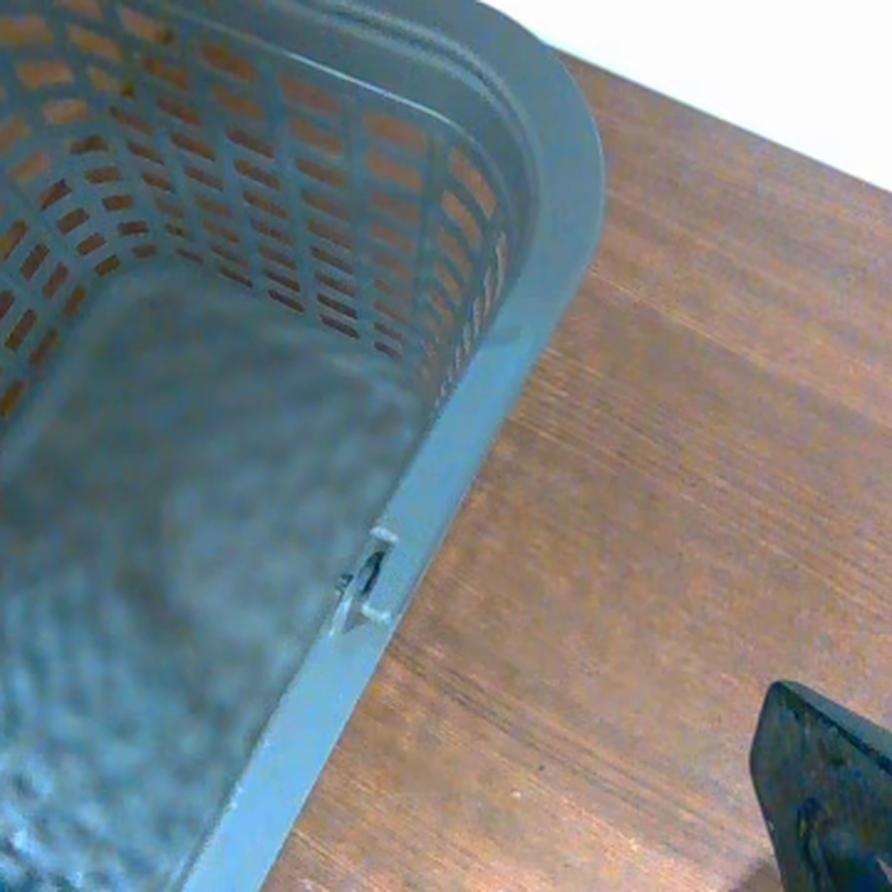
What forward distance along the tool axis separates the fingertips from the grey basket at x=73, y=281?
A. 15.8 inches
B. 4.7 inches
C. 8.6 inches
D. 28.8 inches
A
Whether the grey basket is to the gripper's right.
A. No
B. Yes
A
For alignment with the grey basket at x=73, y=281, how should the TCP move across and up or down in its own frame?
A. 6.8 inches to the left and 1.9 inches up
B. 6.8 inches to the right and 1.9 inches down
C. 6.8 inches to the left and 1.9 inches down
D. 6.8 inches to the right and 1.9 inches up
C
